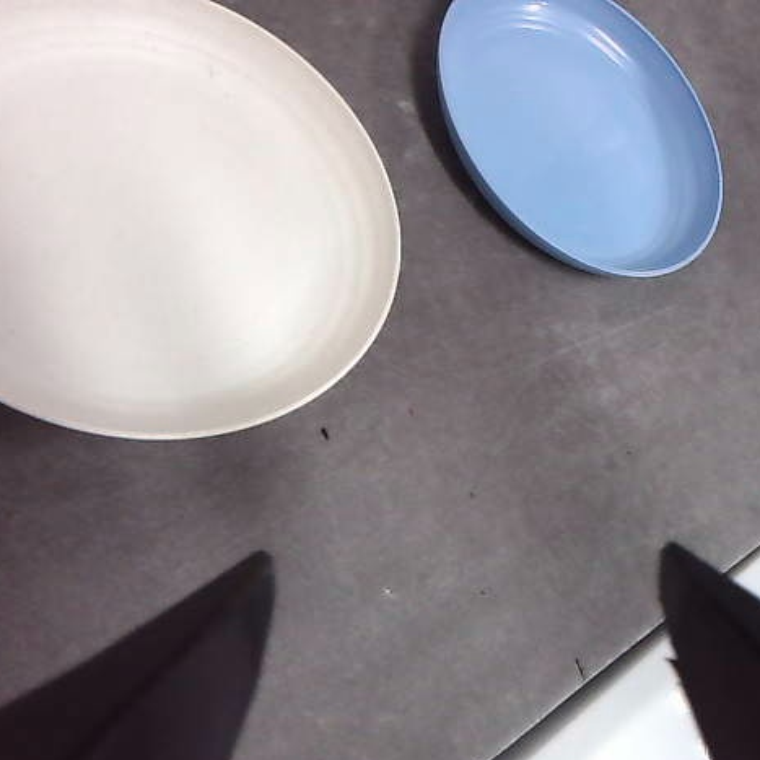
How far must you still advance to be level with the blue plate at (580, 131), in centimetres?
38.0 centimetres.
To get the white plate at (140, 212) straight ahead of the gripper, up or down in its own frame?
Up.
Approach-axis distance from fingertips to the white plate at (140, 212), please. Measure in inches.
8.3 inches.
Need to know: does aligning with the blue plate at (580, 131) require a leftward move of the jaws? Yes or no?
No.
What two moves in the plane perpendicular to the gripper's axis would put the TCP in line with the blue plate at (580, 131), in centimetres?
Right by 6.7 centimetres and up by 6.2 centimetres.
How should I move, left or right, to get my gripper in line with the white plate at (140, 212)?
Left.
